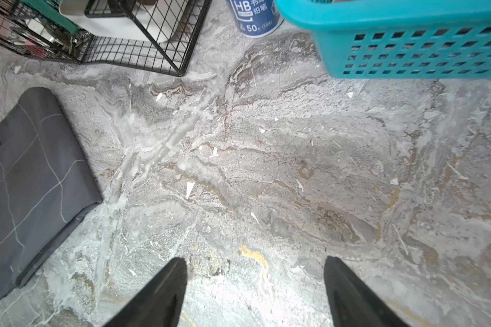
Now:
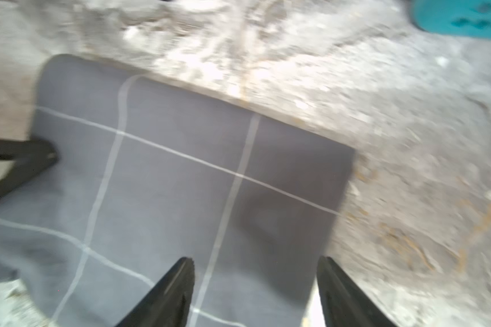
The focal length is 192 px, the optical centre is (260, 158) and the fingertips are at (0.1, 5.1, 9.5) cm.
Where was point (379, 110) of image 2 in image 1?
[312, 129]
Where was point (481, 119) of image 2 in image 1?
[380, 129]
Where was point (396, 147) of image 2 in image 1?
[325, 153]
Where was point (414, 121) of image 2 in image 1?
[336, 134]
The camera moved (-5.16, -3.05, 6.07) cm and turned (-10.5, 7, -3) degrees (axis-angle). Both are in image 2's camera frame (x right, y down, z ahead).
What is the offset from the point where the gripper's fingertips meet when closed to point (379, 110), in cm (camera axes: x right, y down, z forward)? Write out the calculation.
Same point in image 1: (312, 129)
Lens distortion: small
Without the rotation = (312, 129) rotated by (10.5, -7, 3) degrees = (292, 95)
Shift in x = 292 - 379 = -87 px
Pixels from centre = 292 - 260 = 32 px
Depth = (focal length * move right - pixels from centre * move ahead) / shift = (192 * (-5.16) - 32 * 6.07) / (-87) = (-990.72 - 194.24) / (-87) = -1184.96 / (-87) = 13.6 cm
Right of the camera ≈ 8.5 cm
Down from the camera ≈ -3.2 cm
From the fingertips = (right, down, depth) - fingertips = (8.5, -3.2, 13.6) - (0.1, 5.1, 9.5) = (8.4, -8.3, 4.1) cm
If I closed now, would that point be between the fingertips? no
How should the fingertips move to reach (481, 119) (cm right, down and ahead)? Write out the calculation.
Same point in image 1: (380, 129)
Lens distortion: small
Without the rotation = (380, 129) rotated by (10.5, -7, 3) degrees = (356, 101)
Shift in x = 356 - 481 = -125 px
Pixels from centre = 356 - 260 = 96 px
Depth = (focal length * move right - pixels from centre * move ahead) / shift = (192 * (-5.16) - 96 * 6.07) / (-125) = (-990.72 - 582.72) / (-125) = -1573.44 / (-125) = 12.6 cm
Right of the camera ≈ 14.6 cm
Down from the camera ≈ -2.4 cm
From the fingertips = (right, down, depth) - fingertips = (14.6, -2.4, 12.6) - (0.1, 5.1, 9.5) = (14.5, -7.5, 3.1) cm
If I closed now, would that point be between the fingertips? no
